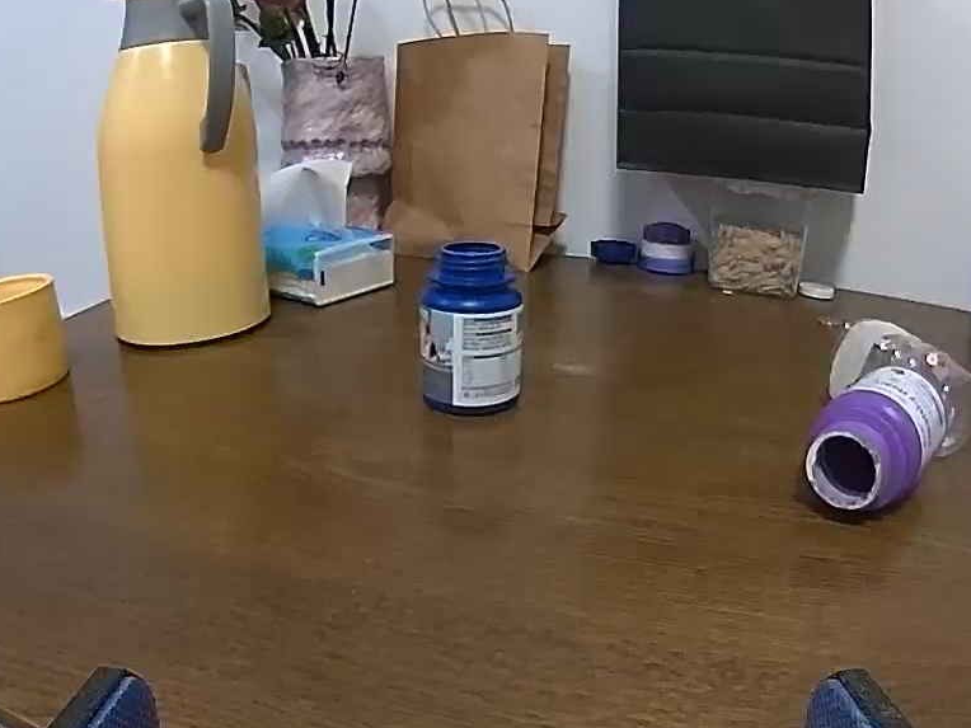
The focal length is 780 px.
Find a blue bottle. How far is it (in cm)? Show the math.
Pixel: (469, 318)
Edge pixels: (469, 414), (472, 242)
Apparent size = √((472 - 469)² + (414 - 242)²) = 172 px
Real size ≈ 10.6 cm
Distance = focal length × real size / apparent size = 780 × 10.6 / 172 = 48.1 cm
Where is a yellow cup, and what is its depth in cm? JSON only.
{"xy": [3, 329], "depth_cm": 49.0}
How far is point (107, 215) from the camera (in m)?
0.57
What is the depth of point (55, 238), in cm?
118.2
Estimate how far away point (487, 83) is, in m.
0.81
